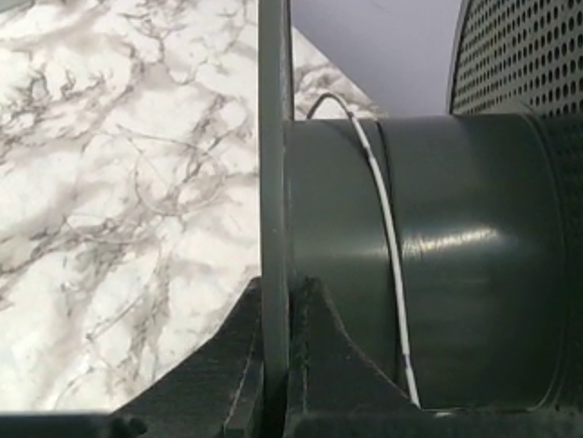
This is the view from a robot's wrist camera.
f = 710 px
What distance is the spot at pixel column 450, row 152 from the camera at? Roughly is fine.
17 centimeters
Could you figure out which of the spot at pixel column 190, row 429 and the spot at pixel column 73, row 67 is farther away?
the spot at pixel column 73, row 67
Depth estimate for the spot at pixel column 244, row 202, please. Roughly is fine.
68 centimeters
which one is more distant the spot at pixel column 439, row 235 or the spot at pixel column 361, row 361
the spot at pixel column 439, row 235
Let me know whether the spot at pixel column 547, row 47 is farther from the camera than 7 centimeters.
yes
